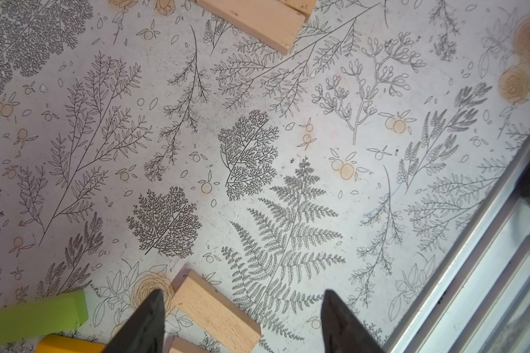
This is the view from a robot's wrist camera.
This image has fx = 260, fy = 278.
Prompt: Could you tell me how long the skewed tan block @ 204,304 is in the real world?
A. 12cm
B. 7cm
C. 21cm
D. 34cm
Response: B. 7cm

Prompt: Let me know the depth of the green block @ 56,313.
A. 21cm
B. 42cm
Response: A. 21cm

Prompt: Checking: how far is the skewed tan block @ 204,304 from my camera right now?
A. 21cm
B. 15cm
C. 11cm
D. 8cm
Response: A. 21cm

